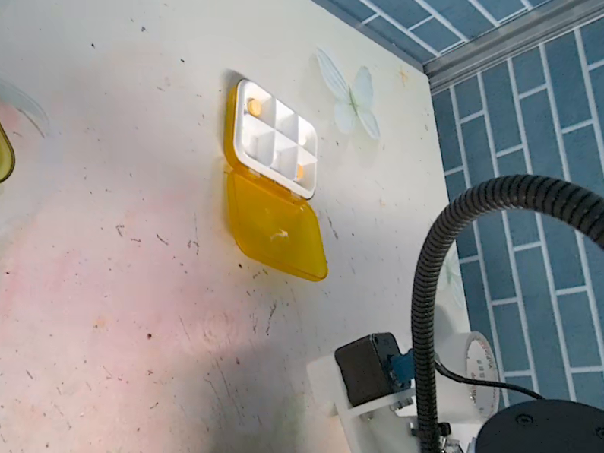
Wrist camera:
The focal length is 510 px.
the spot at pixel column 375, row 134 or the spot at pixel column 314, row 196 nearer to camera spot at pixel column 314, row 196
For this image, determine the depth of the spot at pixel column 483, row 86. Answer in cm. Round it. 76
Quick one: the spot at pixel column 311, row 52 nearer the lens than the spot at pixel column 576, row 301? (Y/N) Y.
How far off is the spot at pixel column 580, row 416 from whoever took this picture, in cm? Round it. 19
How far apart are the spot at pixel column 219, row 231 and the spot at pixel column 375, row 134 in real space, point to point, in cm? Round it. 27
What's the camera's distance to the spot at pixel column 219, row 231, in cm? Round it. 37
What distance is there between the spot at pixel column 580, row 416 and the spot at pixel column 314, row 196, in cm? Round it. 30
